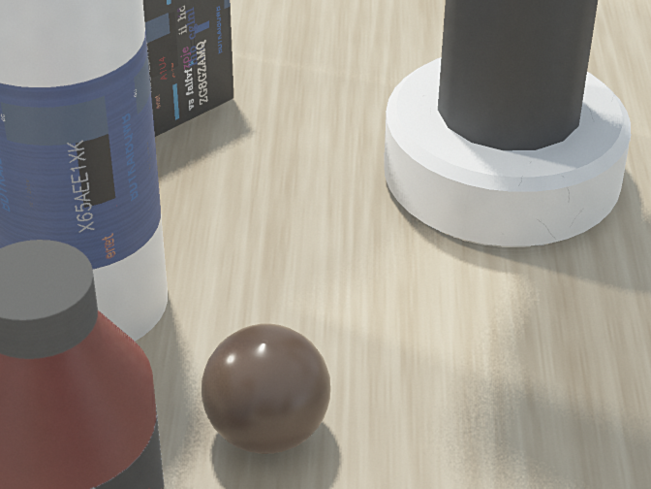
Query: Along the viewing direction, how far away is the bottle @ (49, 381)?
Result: Looks like 34.8 cm.
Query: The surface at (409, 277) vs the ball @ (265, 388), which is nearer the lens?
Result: The ball @ (265, 388) is the nearer one.
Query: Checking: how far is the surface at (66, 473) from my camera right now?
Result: 35.5 cm from the camera.
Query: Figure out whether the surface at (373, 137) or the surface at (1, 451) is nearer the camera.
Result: Looks like the surface at (1, 451).
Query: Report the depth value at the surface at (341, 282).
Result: About 53.6 cm from the camera.
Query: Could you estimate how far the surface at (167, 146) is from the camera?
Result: Approximately 60.3 cm.
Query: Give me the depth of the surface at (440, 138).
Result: About 55.0 cm from the camera.
